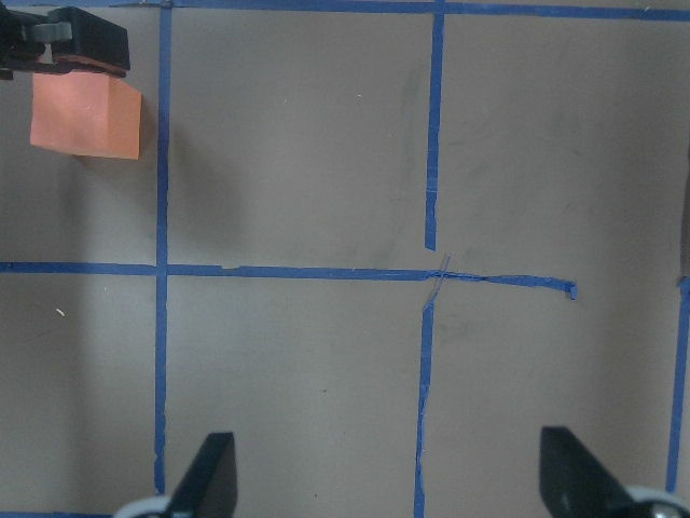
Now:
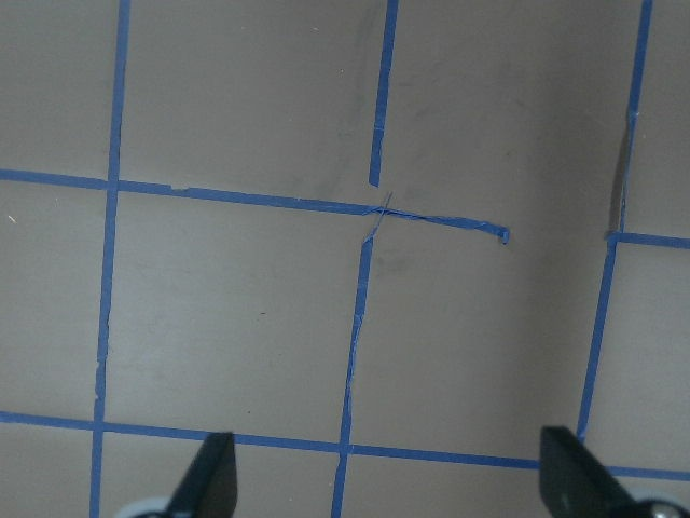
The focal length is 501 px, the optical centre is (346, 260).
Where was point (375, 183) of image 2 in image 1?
[432, 247]
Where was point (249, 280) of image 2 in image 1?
[307, 356]
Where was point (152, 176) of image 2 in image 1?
[202, 257]
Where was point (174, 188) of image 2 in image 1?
[224, 268]
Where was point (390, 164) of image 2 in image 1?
[446, 226]
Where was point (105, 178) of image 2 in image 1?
[153, 264]
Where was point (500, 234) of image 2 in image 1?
[567, 289]
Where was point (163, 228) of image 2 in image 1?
[215, 310]
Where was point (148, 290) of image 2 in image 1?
[203, 375]
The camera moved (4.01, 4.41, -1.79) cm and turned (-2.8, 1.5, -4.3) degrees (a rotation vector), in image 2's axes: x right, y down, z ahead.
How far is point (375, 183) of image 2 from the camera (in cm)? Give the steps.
In image 1: (432, 247)
Lens distortion: small
Without the rotation = (432, 247) rotated by (2.8, -1.5, 4.3) degrees = (420, 229)
Shift in y = 229 - 183 = 46 px
Pixels from centre = 229 - 260 = -31 px
Depth = (focal length * move down - pixels from centre * move ahead) / shift = (501 * 4.41 - (-31) * (-1.79)) / 46 = (2209.41 - 55.49) / 46 = 2153.92 / 46 = 46.8 cm
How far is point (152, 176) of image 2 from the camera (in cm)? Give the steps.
In image 1: (202, 257)
Lens distortion: small
Without the rotation = (202, 257) rotated by (2.8, -1.5, 4.3) degrees = (189, 221)
Shift in y = 221 - 176 = 45 px
Pixels from centre = 221 - 260 = -39 px
Depth = (focal length * move down - pixels from centre * move ahead) / shift = (501 * 4.41 - (-39) * (-1.79)) / 45 = (2209.41 - 69.81) / 45 = 2139.6 / 45 = 47.5 cm
